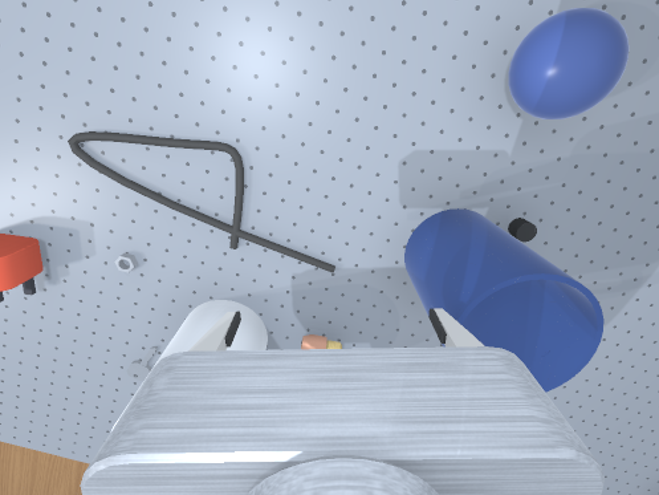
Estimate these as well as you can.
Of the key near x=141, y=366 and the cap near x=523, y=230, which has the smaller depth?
cap
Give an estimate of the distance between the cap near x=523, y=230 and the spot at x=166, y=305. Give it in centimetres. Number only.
29
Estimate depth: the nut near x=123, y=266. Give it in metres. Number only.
0.27
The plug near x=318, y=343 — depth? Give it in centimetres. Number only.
29
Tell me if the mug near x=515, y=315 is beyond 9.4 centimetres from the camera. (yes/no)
Yes.
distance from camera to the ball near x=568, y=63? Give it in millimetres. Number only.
176
